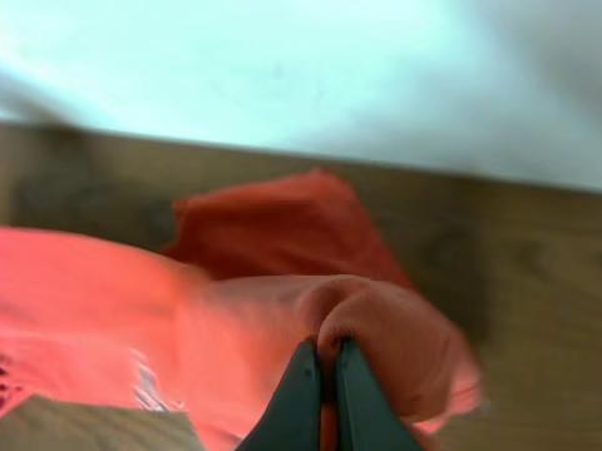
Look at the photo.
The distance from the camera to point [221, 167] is 19.9 in.
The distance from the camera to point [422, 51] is 11.3 in.
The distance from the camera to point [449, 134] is 14.7 in.
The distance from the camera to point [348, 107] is 14.7 in.
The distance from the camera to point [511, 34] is 10.0 in.
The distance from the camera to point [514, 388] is 14.0 in.
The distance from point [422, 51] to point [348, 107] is 3.8 in.
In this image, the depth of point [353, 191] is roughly 18.0 in.
